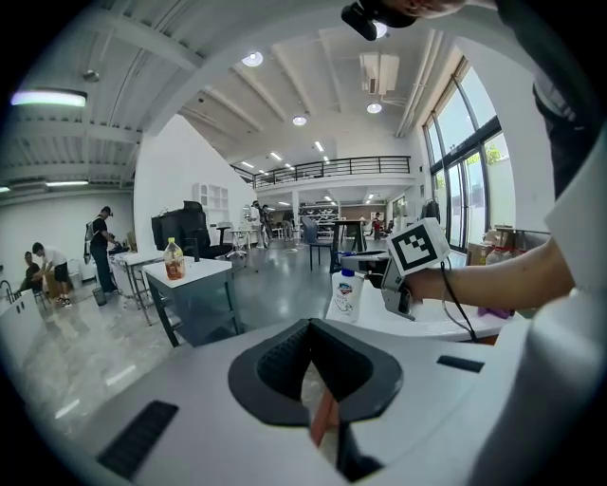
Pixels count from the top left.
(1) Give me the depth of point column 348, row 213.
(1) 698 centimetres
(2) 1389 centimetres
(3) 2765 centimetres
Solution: (1)
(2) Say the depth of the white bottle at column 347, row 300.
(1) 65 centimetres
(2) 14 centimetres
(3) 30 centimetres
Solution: (3)
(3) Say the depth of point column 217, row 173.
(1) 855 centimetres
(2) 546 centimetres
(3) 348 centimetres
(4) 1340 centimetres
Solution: (3)
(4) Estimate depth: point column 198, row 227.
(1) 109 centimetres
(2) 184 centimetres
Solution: (2)
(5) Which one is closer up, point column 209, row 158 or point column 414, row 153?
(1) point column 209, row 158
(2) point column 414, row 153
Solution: (1)
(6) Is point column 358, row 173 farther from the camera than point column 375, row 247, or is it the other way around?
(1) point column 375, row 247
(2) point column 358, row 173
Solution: (2)
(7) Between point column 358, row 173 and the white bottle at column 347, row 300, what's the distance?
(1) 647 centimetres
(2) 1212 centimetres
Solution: (1)
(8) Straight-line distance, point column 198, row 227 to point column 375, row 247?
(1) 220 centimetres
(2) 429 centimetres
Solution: (2)
